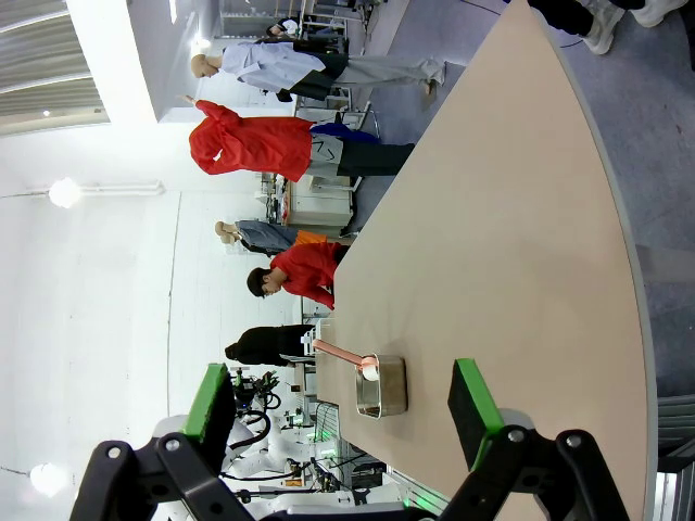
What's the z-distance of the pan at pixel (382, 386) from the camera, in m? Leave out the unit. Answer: 0.69
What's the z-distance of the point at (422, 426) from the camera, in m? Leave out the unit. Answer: 0.62
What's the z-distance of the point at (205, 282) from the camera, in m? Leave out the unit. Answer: 4.85
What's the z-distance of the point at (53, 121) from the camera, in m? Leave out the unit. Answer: 3.69
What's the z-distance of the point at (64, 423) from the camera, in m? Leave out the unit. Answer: 3.58
